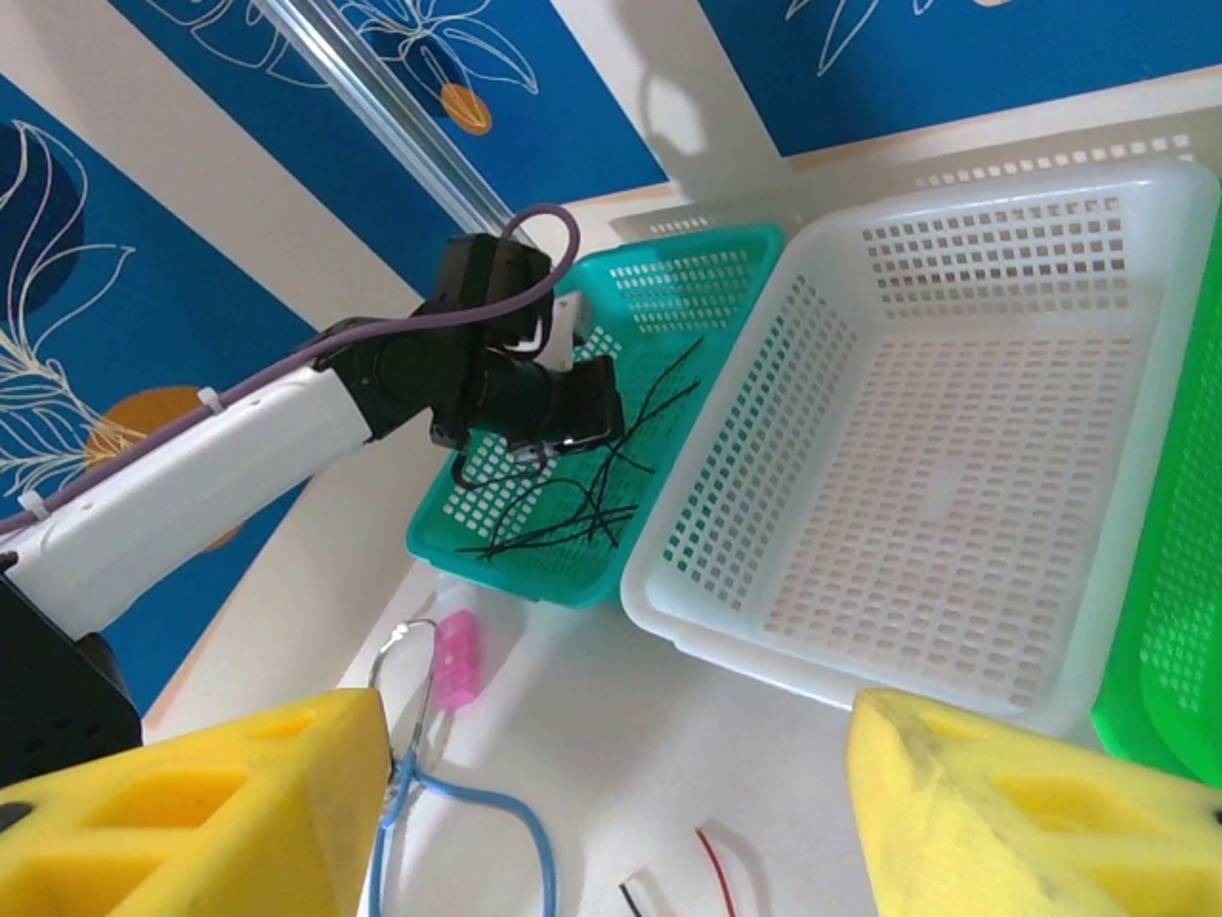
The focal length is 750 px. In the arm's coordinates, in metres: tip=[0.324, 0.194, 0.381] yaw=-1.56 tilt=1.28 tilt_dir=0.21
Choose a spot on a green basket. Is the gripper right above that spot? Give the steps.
Green basket: pixel (1156, 711)
Where the gripper would land: below the image
Offset right in the image ≈ 0.073 m
Offset up in the image ≈ 0.094 m
Image right, in the arm's axes = (cos(yaw), sin(yaw)) = (cos(-1.56), sin(-1.56)) = (0.011, -1.000)
Image up, in the arm's axes = (-sin(yaw), cos(yaw)) = (1.000, 0.011)
Move = offset right * image right + offset up * image up = 0.073 * (0.011, -1.000) + 0.094 * (1.000, 0.011) = (0.095, -0.072) m
New position = tip + move = (0.324, 0.194) + (0.095, -0.072) = (0.419, 0.122) m
Distance to move = sqrt(0.095^2 + (-0.072)^2) = 0.119 m
Lined up (within 0.02 m)? 0.119 >= 0.02, so no
